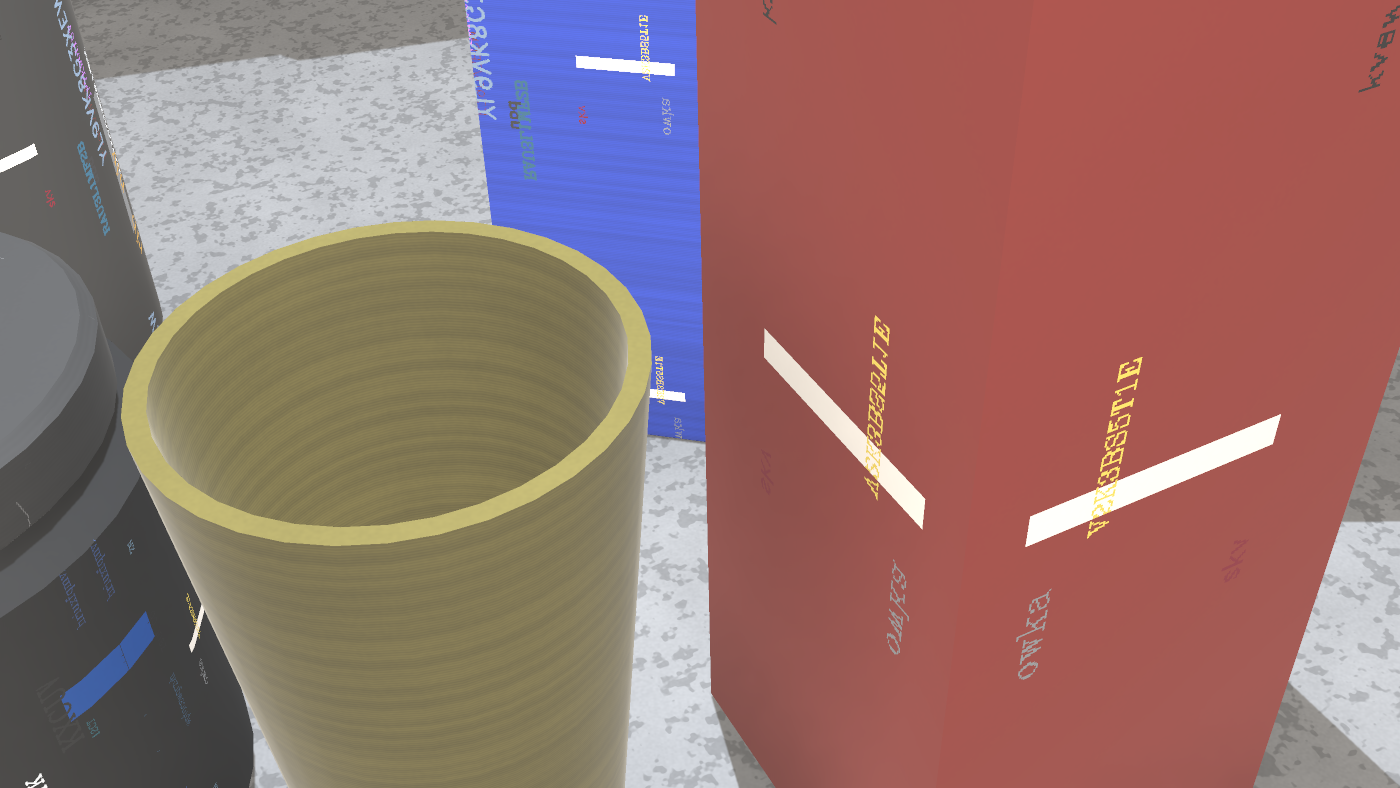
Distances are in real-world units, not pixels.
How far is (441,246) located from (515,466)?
0.039 m

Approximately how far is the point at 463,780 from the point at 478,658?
0.084 feet

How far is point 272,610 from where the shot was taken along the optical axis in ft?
0.602

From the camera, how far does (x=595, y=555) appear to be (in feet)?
0.637

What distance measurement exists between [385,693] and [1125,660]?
104 mm

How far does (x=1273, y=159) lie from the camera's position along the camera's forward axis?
0.173 metres

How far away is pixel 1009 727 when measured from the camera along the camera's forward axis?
8.54 inches

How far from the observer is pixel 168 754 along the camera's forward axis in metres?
0.244

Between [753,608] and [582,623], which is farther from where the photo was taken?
[753,608]

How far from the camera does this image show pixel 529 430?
237 mm

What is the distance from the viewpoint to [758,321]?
222mm

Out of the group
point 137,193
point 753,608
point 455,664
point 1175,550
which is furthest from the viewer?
point 137,193

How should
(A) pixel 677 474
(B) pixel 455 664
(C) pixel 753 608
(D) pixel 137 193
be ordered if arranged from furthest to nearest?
(D) pixel 137 193, (A) pixel 677 474, (C) pixel 753 608, (B) pixel 455 664

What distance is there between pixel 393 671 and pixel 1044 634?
85mm

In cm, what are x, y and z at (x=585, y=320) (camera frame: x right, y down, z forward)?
(-1.6, -1.0, 21.6)

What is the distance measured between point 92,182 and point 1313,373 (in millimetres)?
262

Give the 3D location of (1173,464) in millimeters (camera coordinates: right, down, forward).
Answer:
(61, 9, 199)

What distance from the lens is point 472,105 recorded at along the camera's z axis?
19.01 inches

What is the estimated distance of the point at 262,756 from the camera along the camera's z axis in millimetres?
289

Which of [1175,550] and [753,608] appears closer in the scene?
[1175,550]

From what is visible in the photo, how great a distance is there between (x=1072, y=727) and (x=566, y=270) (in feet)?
0.324

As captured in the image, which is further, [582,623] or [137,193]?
[137,193]

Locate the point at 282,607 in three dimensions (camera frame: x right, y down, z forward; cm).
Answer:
(-4.9, 2.5, 18.2)
